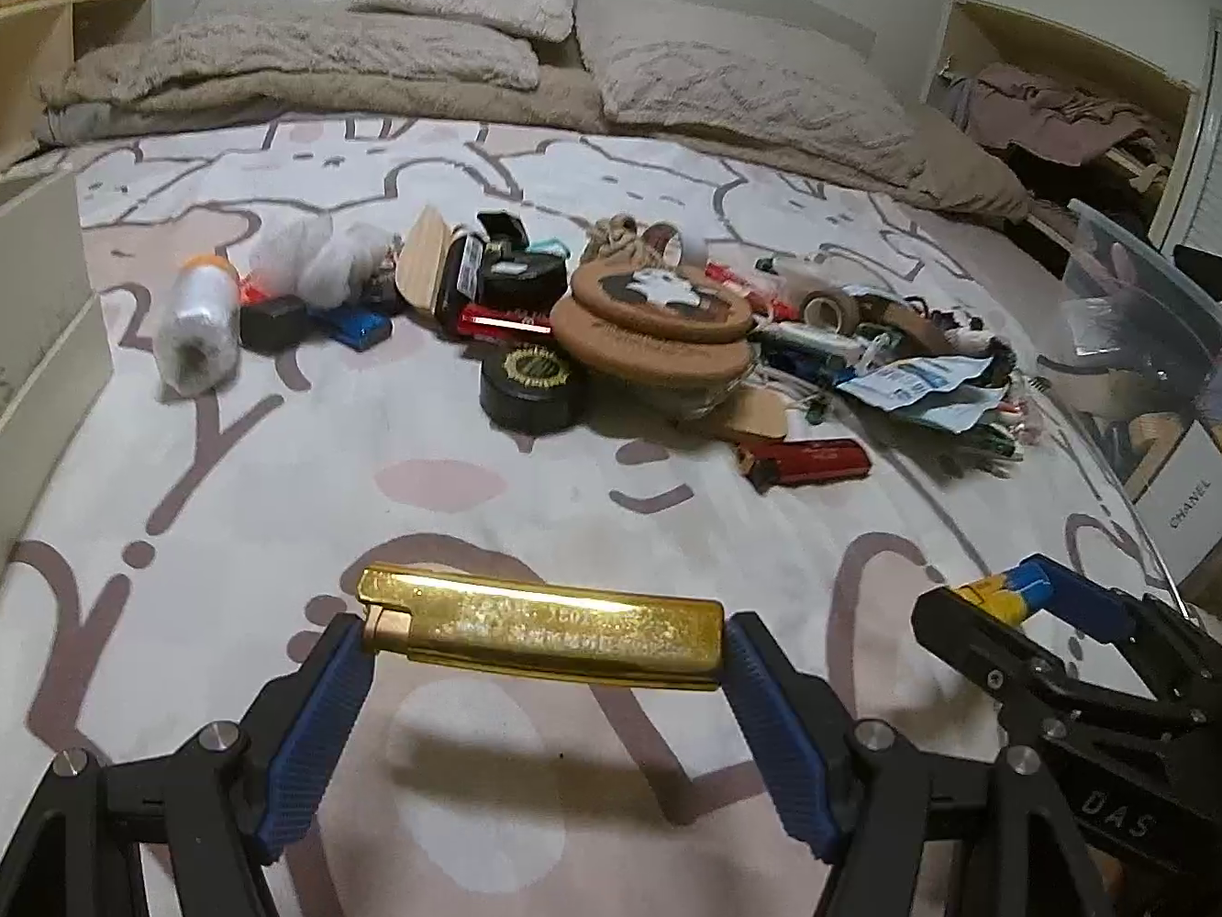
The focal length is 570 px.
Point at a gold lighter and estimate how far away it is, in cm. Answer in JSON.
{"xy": [569, 633], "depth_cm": 11.0}
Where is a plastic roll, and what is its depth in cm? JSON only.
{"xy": [196, 343], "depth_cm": 22.5}
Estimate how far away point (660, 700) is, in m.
0.160
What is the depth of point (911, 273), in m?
0.522
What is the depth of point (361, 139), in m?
0.561
